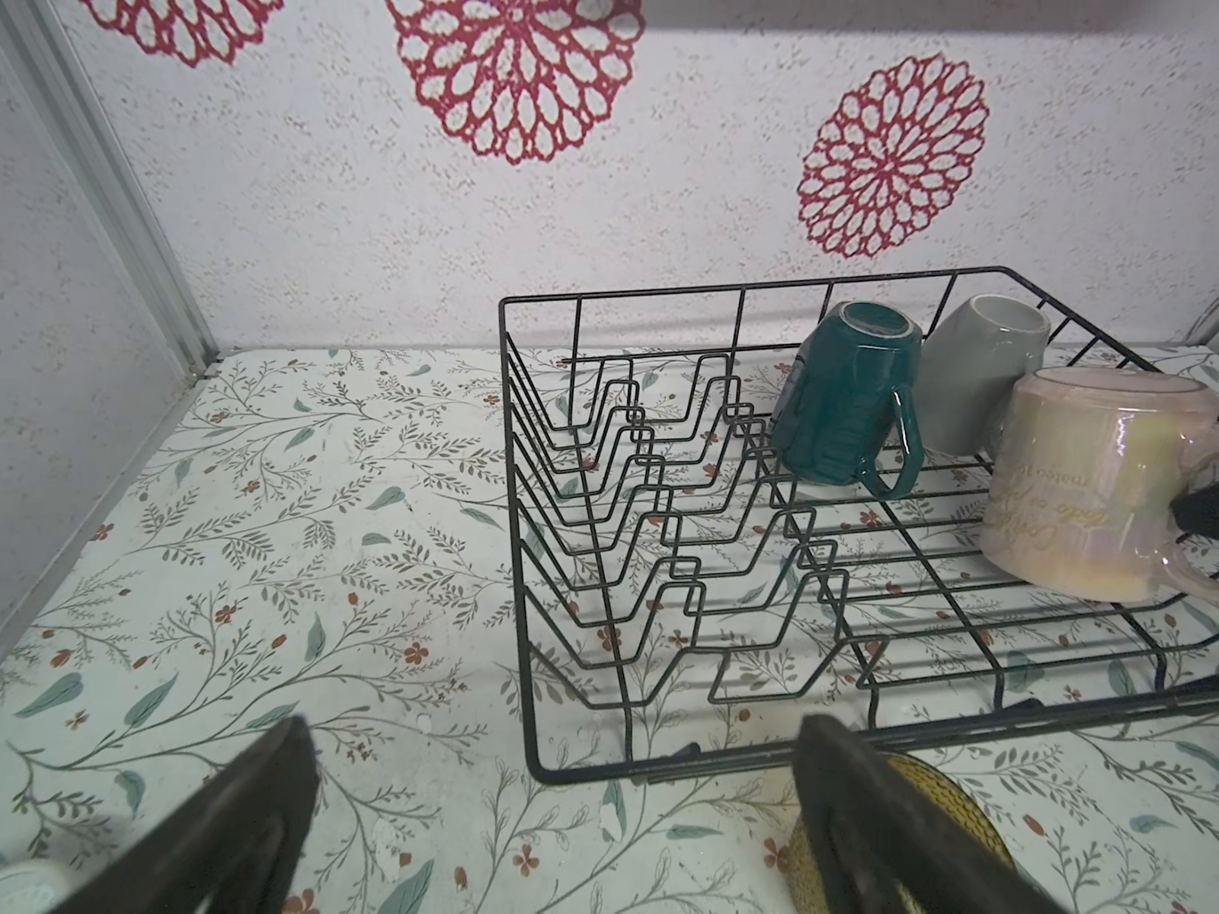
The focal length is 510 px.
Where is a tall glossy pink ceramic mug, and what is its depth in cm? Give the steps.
Pixel: (1093, 482)
Opposite edges: (1132, 603), (1144, 371)
Size in pixels = √((1144 − 1132)² + (603 − 371)²) = 232 px
Physical size ≈ 12.9 cm
Distance = focal length × physical size ÷ size in pixels = 510 × 12.9 ÷ 232 = 28.4 cm
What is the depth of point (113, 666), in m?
0.32
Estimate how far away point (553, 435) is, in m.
0.46
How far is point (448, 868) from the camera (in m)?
0.25
